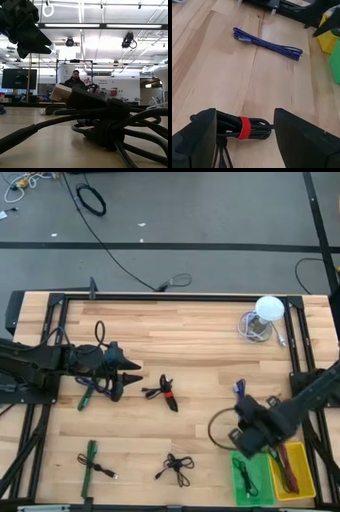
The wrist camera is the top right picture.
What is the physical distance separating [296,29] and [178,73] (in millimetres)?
388

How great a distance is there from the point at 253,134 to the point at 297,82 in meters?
0.19

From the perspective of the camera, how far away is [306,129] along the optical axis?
81mm

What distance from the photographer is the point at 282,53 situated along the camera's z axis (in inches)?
18.15

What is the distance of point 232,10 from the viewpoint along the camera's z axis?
0.53 m

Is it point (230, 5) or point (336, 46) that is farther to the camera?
point (230, 5)

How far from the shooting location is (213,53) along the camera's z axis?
0.38 m

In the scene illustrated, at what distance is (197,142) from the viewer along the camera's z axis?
6.4cm

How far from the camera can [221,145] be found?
0.25 metres

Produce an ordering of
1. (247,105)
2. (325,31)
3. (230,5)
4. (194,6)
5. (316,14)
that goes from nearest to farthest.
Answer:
(247,105)
(325,31)
(316,14)
(194,6)
(230,5)

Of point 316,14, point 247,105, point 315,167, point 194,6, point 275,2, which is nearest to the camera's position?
point 315,167

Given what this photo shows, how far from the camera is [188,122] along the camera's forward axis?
10.48 inches

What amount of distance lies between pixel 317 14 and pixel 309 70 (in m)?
0.12

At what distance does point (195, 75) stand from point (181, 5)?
0.789ft

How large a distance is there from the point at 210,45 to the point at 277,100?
7.10 inches

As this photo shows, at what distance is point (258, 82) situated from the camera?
1.221ft

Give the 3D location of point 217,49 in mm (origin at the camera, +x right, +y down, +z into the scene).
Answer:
(-81, -73, 395)

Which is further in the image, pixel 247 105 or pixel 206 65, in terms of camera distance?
pixel 206 65

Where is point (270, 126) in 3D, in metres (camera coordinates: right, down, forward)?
(0.021, 0.064, 0.290)

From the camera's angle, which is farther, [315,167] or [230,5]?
[230,5]

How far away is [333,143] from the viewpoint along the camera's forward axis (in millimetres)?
70

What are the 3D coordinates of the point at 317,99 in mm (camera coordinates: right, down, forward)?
(122, 31, 402)

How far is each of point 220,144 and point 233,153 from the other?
0.97 inches
